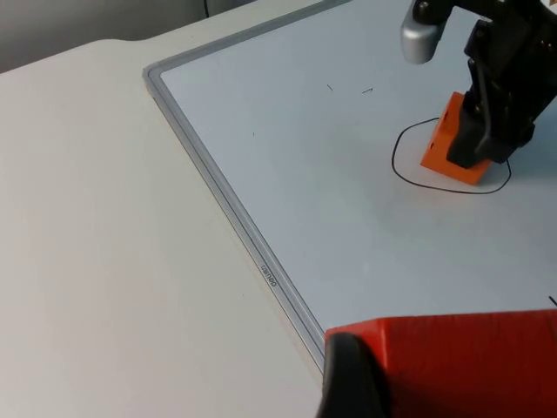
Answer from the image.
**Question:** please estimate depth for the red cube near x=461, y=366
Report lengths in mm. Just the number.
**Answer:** 112

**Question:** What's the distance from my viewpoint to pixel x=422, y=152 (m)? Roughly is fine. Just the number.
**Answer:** 0.51

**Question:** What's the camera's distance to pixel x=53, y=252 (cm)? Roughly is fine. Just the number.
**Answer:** 46

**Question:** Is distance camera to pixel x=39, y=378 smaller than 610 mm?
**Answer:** yes

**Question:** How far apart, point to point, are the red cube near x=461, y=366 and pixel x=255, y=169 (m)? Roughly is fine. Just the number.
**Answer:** 0.41

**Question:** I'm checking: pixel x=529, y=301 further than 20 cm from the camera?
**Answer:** yes

